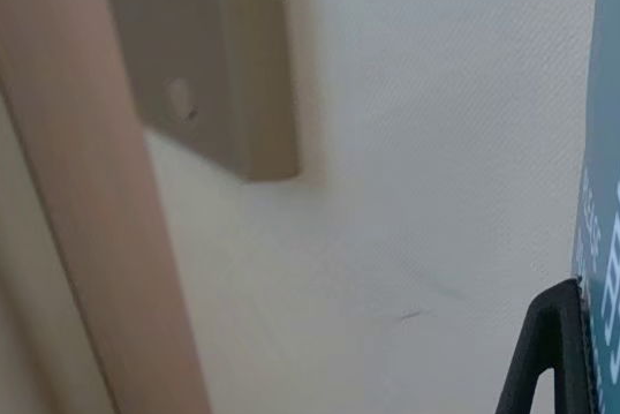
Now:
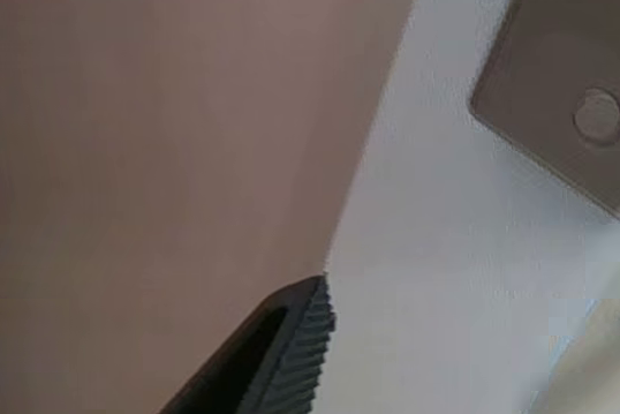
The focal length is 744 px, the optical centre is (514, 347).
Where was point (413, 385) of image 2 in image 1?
[247, 368]
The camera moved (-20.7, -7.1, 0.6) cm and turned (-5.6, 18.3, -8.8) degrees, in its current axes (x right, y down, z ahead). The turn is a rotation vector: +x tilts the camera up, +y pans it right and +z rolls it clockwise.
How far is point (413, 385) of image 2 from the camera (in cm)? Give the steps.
Match in image 1: (247, 368)
Lens distortion: small
Without the rotation = (247, 368) rotated by (5.6, -18.3, 8.8) degrees = (-64, 221)
Shift in x = -64 - 413 = -477 px
Pixels from centre = -64 - 514 = -578 px
Depth = (focal length · move right - pixels from centre · move ahead) / shift = (744 · (-20.7) - (-578) · 0.6) / (-477) = (-15400.8 - (-346.8)) / (-477) = -15054 / (-477) = 31.6 cm
